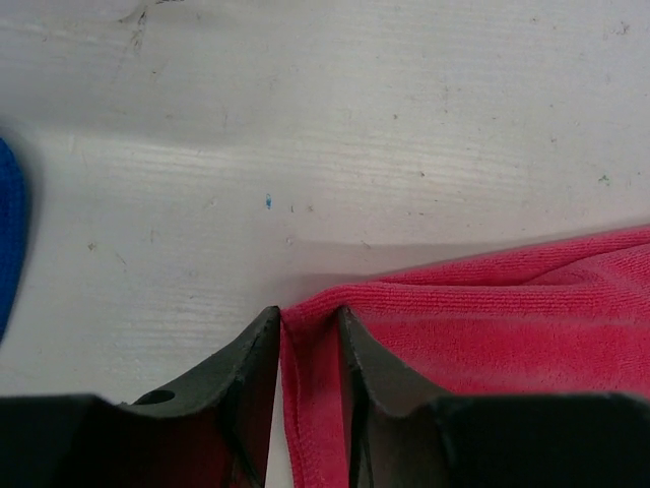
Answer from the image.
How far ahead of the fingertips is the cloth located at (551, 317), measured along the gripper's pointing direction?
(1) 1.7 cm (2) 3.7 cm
1
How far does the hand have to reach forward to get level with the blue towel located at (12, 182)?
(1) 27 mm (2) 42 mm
2
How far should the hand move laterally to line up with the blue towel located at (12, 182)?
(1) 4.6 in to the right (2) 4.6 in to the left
2
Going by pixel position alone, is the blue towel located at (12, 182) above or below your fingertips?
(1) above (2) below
1
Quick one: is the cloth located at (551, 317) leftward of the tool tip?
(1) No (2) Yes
1
